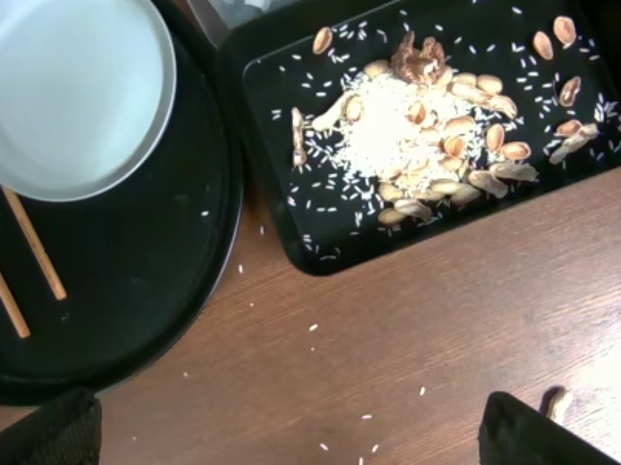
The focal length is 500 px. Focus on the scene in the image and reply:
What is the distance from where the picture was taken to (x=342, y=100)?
0.380 metres

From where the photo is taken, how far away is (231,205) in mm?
375

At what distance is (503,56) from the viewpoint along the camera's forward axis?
37.4 centimetres

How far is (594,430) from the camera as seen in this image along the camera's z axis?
362mm

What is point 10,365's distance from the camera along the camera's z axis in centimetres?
39.6

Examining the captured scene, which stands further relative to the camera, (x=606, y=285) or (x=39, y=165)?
(x=39, y=165)

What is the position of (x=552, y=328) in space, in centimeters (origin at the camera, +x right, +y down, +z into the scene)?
(17.4, 6.9, 36.7)

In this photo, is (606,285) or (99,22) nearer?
(606,285)

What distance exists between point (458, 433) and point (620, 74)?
28.1 centimetres

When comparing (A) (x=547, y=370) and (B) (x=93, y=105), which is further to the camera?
(B) (x=93, y=105)

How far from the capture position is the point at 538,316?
1.208 feet

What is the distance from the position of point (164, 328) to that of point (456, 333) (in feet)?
0.726

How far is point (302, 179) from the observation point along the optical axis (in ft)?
1.256

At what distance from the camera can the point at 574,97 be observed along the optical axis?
369 millimetres

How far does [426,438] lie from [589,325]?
0.142 meters

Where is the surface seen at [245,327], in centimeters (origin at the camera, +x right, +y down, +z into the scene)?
(-5.1, 7.3, 38.5)

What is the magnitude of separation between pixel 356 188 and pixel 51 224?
0.248 metres

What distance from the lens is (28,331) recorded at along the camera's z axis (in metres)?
0.394

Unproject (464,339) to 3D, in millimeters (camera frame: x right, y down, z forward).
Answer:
(112, 79, 372)

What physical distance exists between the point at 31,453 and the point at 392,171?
0.330 metres

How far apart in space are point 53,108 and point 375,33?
266 millimetres
